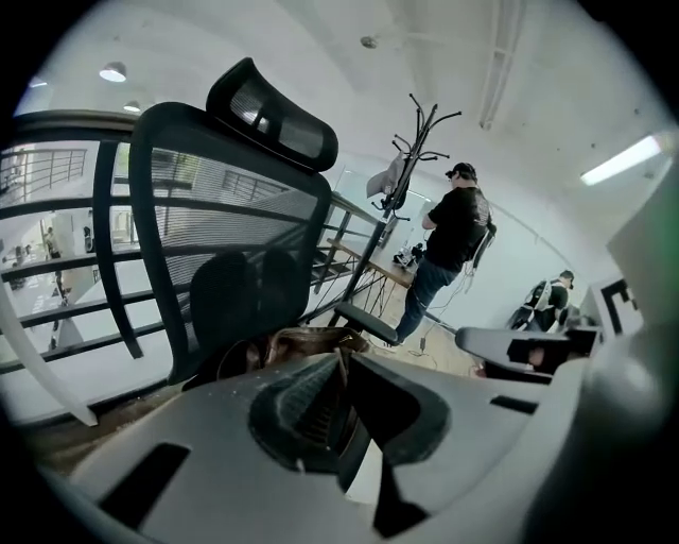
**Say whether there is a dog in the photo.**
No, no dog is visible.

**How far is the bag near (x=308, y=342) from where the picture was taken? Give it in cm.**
39.9 cm.

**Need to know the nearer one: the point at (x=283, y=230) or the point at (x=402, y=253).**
The point at (x=283, y=230).

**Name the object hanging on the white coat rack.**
The coat rack is black; a grey cap or cloth-like item hangs on it.

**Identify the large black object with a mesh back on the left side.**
It is an office chair with a headrest.

